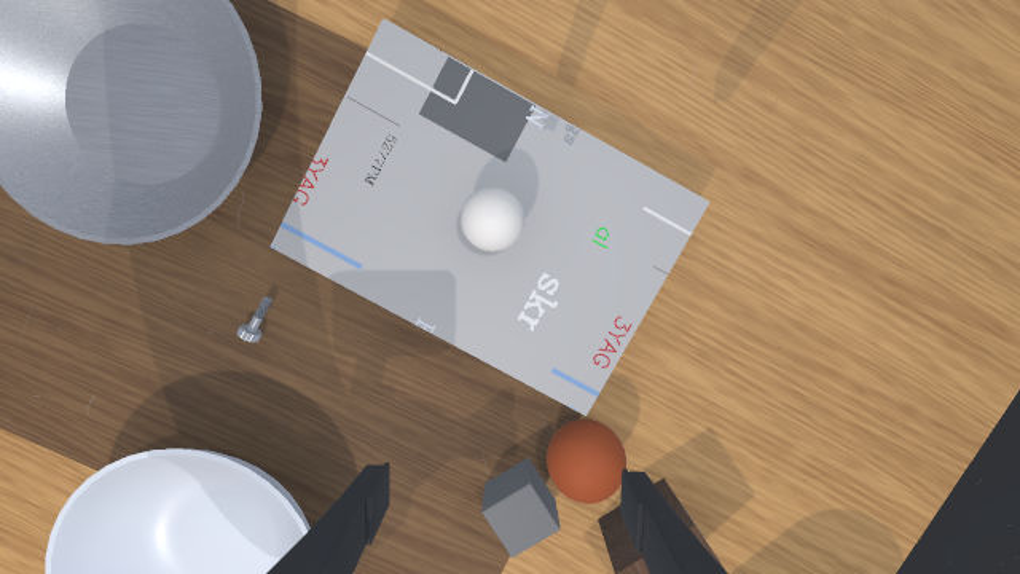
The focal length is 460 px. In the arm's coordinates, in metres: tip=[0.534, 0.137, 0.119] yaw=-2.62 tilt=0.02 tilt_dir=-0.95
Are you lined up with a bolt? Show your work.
Bolt: pixel (252, 327)
Going straight down, the gripper lands at: (508, 363)
Gap right in the image: about -0.144 m
Gap up in the image: about 0.012 m
Image right, in the arm's axes = (cos(yaw), sin(yaw)) = (cos(-2.62), sin(-2.62)) = (-0.867, -0.498)
Image up, in the arm's axes = (-sin(yaw), cos(yaw)) = (0.498, -0.867)
Move = gap right * image right + gap up * image up = -0.144 * (-0.867, -0.498) + 0.012 * (0.498, -0.867) = (0.131, 0.061) m
Target = tip + move = (0.534, 0.137) + (0.131, 0.061) = (0.665, 0.198) m
Length of the move = sqrt(0.131^2 + 0.061^2) = 0.145 m
Lined up (within 0.02 m)? 0.145 >= 0.02, so no
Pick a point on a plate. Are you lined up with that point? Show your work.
Plate: pixel (125, 112)
Going straight down, the gripper lands at: (508, 363)
Gap right in the image: about -0.214 m
Gap up in the image: about 0.129 m
Image right, in the arm's axes = (cos(yaw), sin(yaw)) = (cos(-2.62), sin(-2.62)) = (-0.867, -0.498)
Image up, in the arm's axes = (-sin(yaw), cos(yaw)) = (0.498, -0.867)
Move = gap right * image right + gap up * image up = -0.214 * (-0.867, -0.498) + 0.129 * (0.498, -0.867) = (0.250, -0.005) m
Target = tip + move = (0.534, 0.137) + (0.250, -0.005) = (0.784, 0.132) m
Length of the move = sqrt(0.250^2 + (-0.005)^2) = 0.250 m
Lined up (within 0.02 m)? 0.250 >= 0.02, so no
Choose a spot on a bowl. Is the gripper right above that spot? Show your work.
Bowl: pixel (176, 518)
Going straight down, the gripper lands at: (508, 363)
Gap right in the image: about -0.194 m
Gap up in the image: about -0.105 m
Image right, in the arm's axes = (cos(yaw), sin(yaw)) = (cos(-2.62), sin(-2.62)) = (-0.867, -0.498)
Image up, in the arm's axes = (-sin(yaw), cos(yaw)) = (0.498, -0.867)
Move = gap right * image right + gap up * image up = -0.194 * (-0.867, -0.498) + (-0.105) * (0.498, -0.867) = (0.116, 0.188) m
Target = tip + move = (0.534, 0.137) + (0.116, 0.188) = (0.650, 0.325) m
Length of the move = sqrt(0.116^2 + 0.188^2) = 0.221 m
Lined up (within 0.02 m)? 0.221 >= 0.02, so no
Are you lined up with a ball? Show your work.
Ball: pixel (585, 461)
Going straight down, the gripper lands at: (508, 363)
Gap right in the image: about 0.040 m
Gap up in the image: about -0.045 m
Image right, in the arm's axes = (cos(yaw), sin(yaw)) = (cos(-2.62), sin(-2.62)) = (-0.867, -0.498)
Image up, in the arm's axes = (-sin(yaw), cos(yaw)) = (0.498, -0.867)
Move = gap right * image right + gap up * image up = 0.040 * (-0.867, -0.498) + (-0.045) * (0.498, -0.867) = (-0.057, 0.019) m
Target = tip + move = (0.534, 0.137) + (-0.057, 0.019) = (0.477, 0.156) m
Length of the move = sqrt((-0.057)^2 + 0.019^2) = 0.060 m
Lined up (within 0.02 m)? 0.060 >= 0.02, so no
